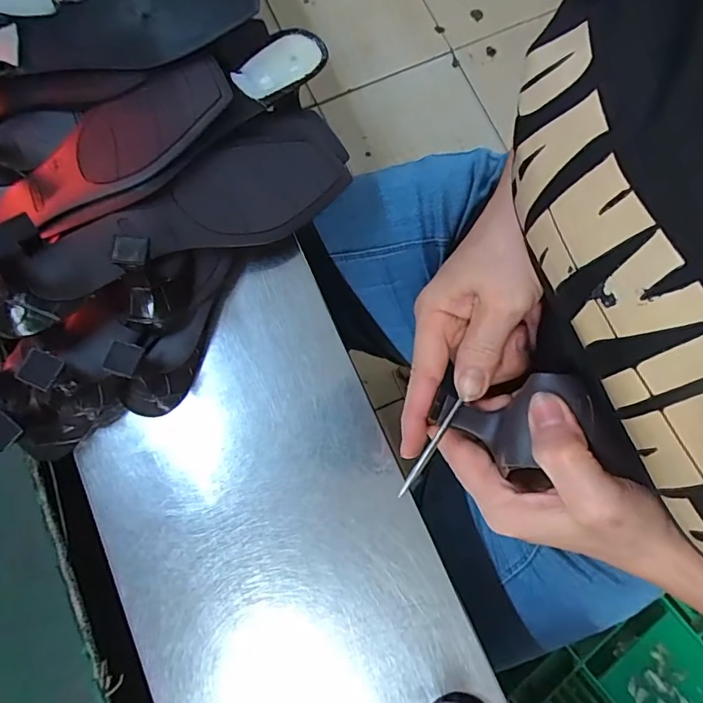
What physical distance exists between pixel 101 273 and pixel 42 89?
161mm

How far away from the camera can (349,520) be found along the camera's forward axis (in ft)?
1.036

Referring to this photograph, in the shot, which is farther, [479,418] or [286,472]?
[286,472]

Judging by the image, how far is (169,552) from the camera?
1.036ft

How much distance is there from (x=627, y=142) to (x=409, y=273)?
257mm

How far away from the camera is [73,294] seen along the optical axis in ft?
0.959

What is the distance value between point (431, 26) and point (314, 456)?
1.464 metres

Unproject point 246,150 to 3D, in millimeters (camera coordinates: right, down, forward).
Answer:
(-75, -143, 347)

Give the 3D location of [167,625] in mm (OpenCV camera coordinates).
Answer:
(-117, 174, 308)

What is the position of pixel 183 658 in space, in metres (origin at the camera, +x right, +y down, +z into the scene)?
(-0.104, 0.191, 0.302)

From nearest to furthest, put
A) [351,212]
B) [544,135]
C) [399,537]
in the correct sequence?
[544,135]
[399,537]
[351,212]

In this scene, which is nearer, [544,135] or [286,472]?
[544,135]

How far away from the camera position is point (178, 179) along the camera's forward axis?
32.8 centimetres

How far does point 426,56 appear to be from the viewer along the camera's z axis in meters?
1.352

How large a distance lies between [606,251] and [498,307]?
80 millimetres

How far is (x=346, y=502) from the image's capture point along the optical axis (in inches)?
12.54

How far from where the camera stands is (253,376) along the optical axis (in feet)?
1.102

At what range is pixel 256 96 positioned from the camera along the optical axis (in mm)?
354

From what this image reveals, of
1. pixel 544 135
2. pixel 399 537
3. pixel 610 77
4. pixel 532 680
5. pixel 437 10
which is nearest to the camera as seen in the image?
pixel 610 77

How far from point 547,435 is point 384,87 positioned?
4.449 ft

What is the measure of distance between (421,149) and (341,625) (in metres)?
1.272

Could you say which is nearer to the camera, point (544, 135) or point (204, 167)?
point (544, 135)

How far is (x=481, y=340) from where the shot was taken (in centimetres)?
26.2
